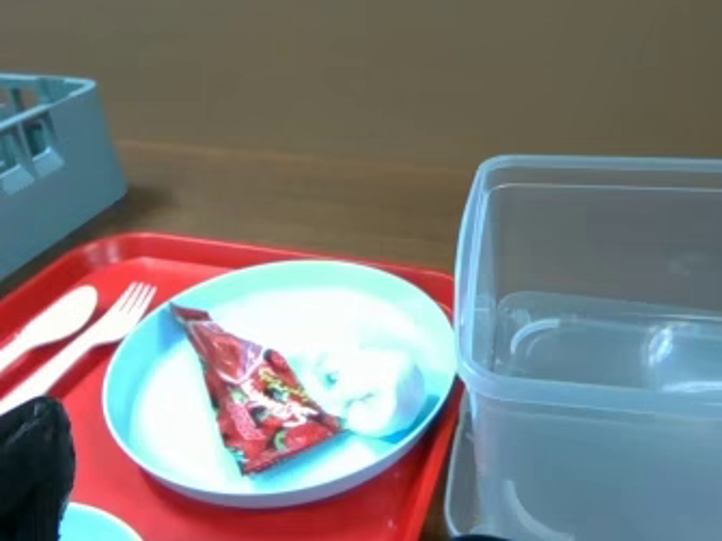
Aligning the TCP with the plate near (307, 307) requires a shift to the left.
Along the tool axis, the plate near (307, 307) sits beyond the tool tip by 11.2 inches.
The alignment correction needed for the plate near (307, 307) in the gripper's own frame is 2.5 inches left and 7.1 inches down.
